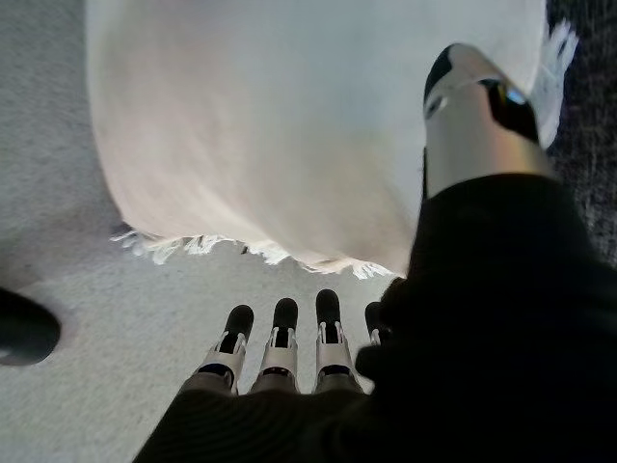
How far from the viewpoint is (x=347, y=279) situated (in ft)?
1.642

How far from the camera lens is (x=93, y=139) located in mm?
332

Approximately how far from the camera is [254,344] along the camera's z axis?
0.441m

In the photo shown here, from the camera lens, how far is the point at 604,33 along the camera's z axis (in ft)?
0.416

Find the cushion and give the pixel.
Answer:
(289, 126)

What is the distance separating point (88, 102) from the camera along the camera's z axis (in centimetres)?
32.7

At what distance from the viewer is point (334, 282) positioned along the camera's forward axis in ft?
1.609
